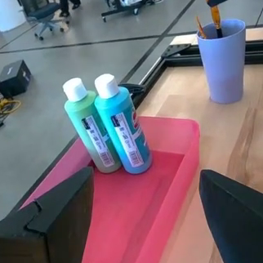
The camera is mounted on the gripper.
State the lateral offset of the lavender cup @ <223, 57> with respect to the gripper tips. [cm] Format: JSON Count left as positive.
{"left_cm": -15.0}
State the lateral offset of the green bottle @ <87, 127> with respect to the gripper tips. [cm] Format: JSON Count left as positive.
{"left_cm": 6.3}
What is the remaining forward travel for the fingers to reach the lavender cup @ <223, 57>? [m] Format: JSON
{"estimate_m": 0.345}
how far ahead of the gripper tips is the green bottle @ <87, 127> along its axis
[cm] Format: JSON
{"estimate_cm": 26.3}
